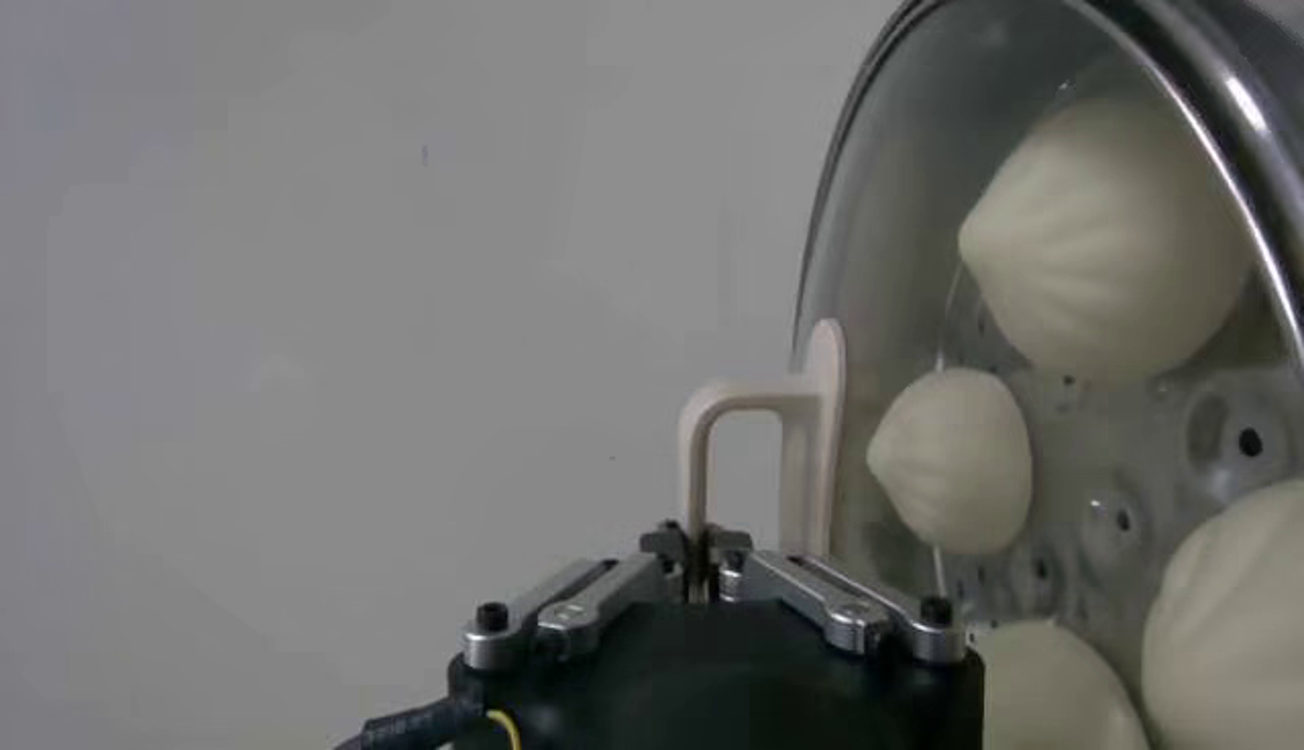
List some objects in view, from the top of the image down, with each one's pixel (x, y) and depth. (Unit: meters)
- white steamed bun: [1107, 245]; 0.159 m
- white steamed bun: [952, 453]; 0.254 m
- white steamed bun: [1046, 687]; 0.205 m

